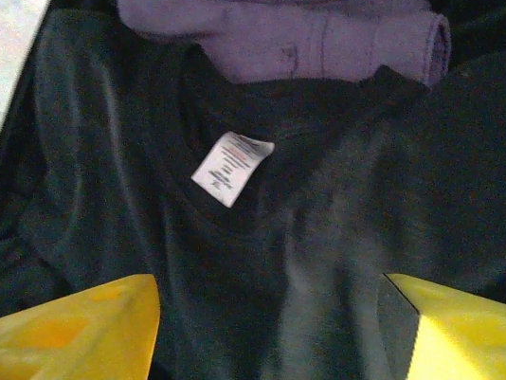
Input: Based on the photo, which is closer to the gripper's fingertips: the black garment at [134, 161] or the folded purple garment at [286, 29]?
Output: The black garment
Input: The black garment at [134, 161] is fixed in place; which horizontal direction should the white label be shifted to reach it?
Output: Left
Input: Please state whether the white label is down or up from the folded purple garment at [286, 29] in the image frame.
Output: Down
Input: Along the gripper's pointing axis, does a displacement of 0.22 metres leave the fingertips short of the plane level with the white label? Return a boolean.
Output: False
